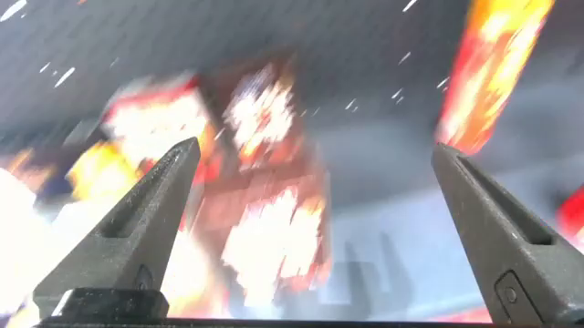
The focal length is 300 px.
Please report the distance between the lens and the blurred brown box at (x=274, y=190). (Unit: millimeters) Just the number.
210
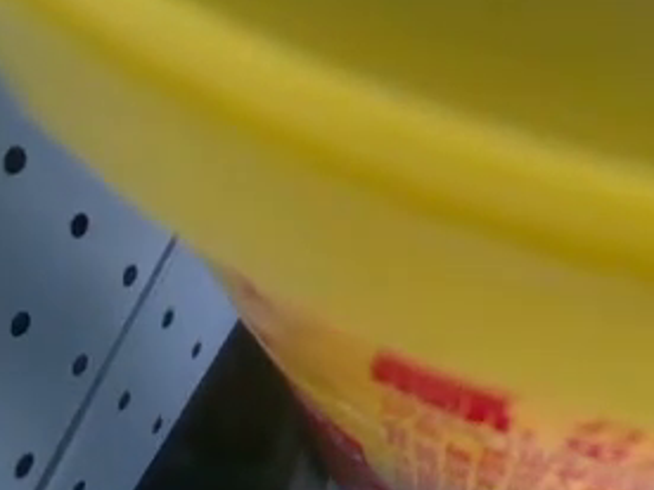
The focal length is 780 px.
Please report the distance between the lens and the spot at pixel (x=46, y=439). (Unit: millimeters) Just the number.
205
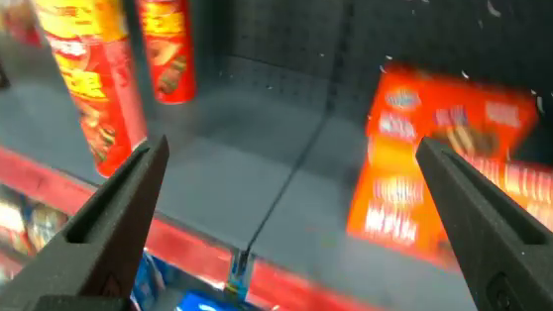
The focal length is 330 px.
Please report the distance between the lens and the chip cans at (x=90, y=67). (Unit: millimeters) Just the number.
307
